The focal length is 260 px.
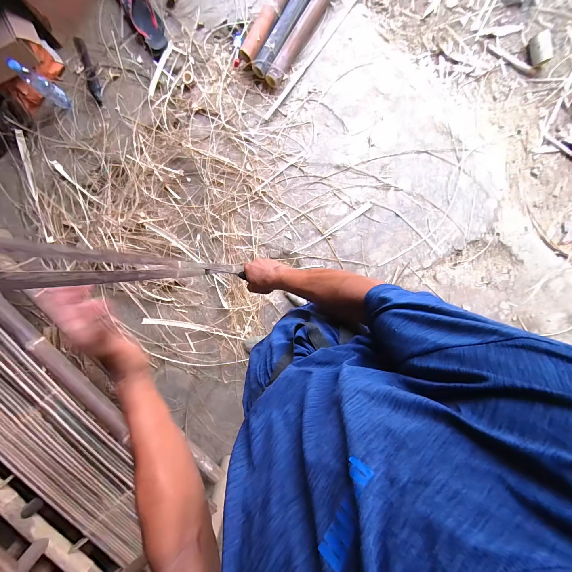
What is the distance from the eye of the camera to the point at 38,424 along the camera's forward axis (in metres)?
1.073

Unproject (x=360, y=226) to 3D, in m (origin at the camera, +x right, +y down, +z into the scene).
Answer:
(0.369, -0.295, 1.275)

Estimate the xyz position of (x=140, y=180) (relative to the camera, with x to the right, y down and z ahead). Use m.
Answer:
(-0.686, -0.498, 1.213)

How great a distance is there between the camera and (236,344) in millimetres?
1336

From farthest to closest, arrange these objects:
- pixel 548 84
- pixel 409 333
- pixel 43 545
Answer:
pixel 548 84 > pixel 43 545 > pixel 409 333

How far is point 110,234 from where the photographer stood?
3.985ft

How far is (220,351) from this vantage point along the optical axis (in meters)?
1.334

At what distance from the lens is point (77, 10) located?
3.683 ft

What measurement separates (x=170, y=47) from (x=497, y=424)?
1.666m

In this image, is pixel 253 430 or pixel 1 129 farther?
pixel 1 129

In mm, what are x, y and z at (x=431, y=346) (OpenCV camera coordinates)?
(139, 58, 247)

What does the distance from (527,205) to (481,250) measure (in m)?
0.301

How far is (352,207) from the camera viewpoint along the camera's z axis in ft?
4.126

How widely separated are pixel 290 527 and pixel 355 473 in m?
0.074

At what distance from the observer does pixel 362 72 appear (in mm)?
1189

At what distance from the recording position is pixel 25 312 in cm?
101.6

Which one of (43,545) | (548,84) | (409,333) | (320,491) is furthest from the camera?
(548,84)

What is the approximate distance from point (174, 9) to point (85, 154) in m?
0.763

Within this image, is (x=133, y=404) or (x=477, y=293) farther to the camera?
(x=477, y=293)

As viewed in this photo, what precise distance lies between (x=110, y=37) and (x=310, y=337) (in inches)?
64.85

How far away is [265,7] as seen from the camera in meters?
1.107

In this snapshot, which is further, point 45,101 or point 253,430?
point 45,101

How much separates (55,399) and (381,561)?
4.548ft
